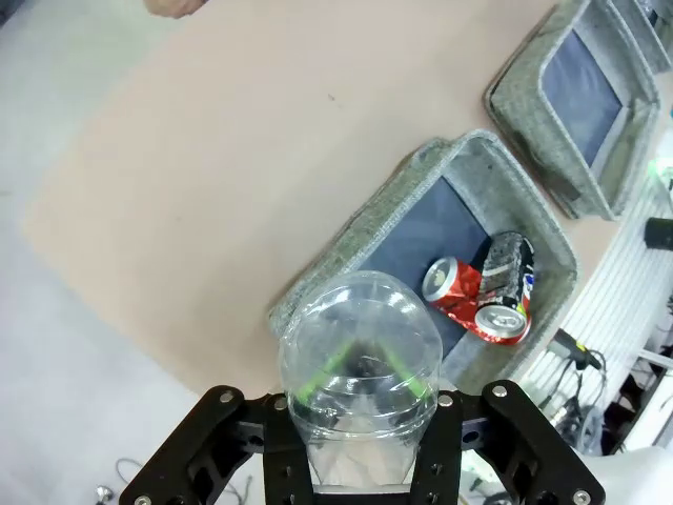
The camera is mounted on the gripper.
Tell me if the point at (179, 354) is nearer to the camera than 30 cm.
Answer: no
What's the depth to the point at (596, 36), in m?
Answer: Estimated at 0.425 m.
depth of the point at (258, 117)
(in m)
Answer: About 0.357 m from the camera.
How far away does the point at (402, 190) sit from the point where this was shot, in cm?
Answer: I'd estimate 36.0 cm.
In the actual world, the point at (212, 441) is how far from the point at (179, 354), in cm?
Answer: It's about 29.6 cm.
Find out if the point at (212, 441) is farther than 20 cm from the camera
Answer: no
